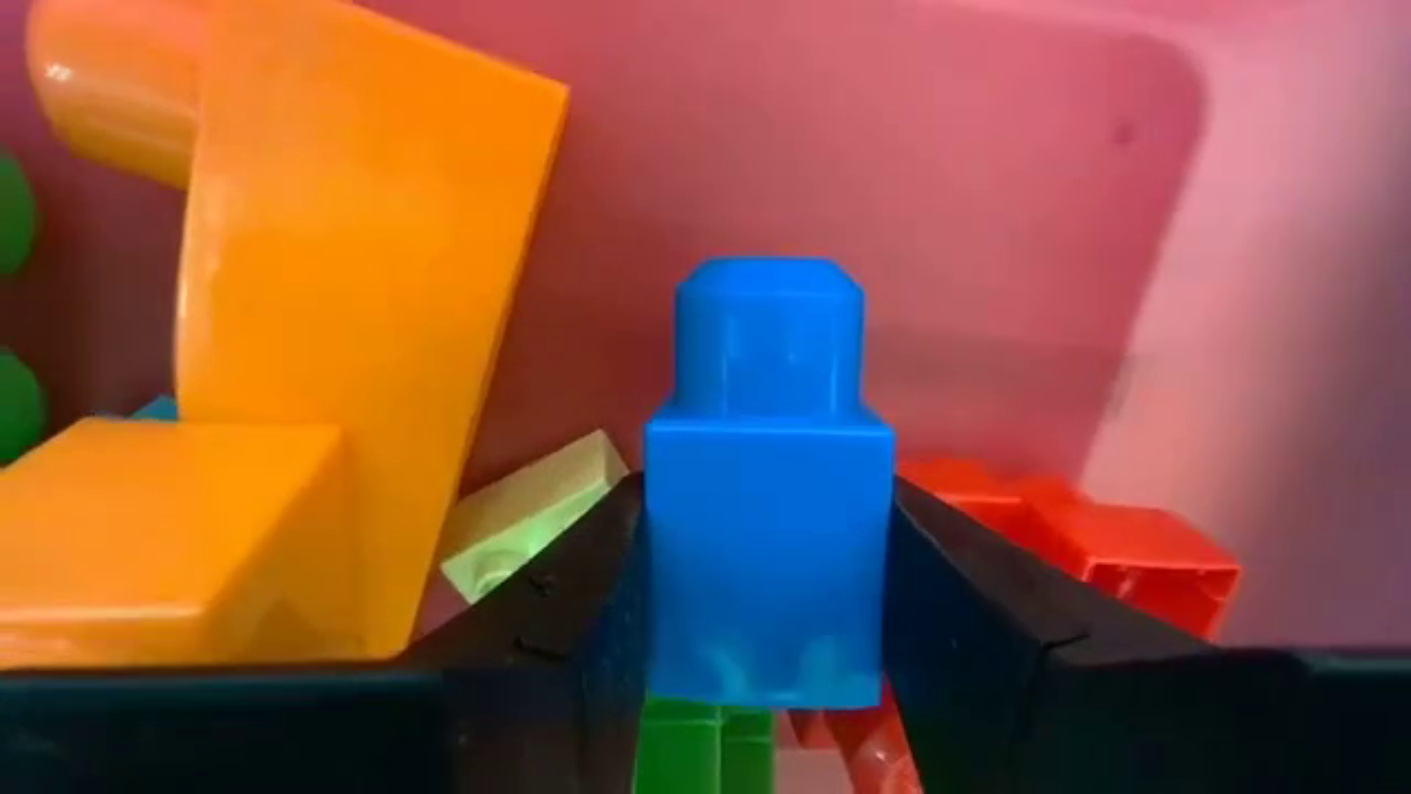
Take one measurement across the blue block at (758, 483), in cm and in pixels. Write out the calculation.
True size ≈ 3.0 cm
Edge pixels: (647, 483), (891, 483)
Apparent size = 891 − 647 = 244 px
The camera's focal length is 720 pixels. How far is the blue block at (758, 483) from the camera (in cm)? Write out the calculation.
Depth = focal length × true size / apparent size = 720 × 3.0 / 244 = 8.9 cm
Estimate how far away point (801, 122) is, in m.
0.12
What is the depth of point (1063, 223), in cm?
13.5
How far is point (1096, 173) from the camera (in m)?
0.13
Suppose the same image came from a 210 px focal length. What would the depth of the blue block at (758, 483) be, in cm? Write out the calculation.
Depth = focal length × true size / apparent size = 210 × 3.0 / 244 = 2.6 cm
